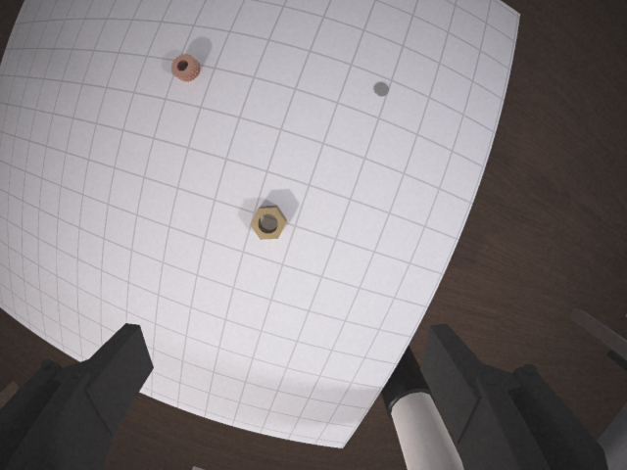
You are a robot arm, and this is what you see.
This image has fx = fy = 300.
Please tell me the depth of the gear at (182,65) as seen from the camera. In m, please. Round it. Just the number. 0.31
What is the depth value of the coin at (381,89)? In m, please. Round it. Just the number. 0.34
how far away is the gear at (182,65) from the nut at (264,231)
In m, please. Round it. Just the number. 0.24
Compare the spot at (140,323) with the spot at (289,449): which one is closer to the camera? spot at (140,323)
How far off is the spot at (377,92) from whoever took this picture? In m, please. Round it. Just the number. 0.34
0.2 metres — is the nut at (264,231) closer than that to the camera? nope
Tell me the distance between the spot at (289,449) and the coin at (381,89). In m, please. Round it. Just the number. 1.85
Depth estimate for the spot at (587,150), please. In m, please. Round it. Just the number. 1.06
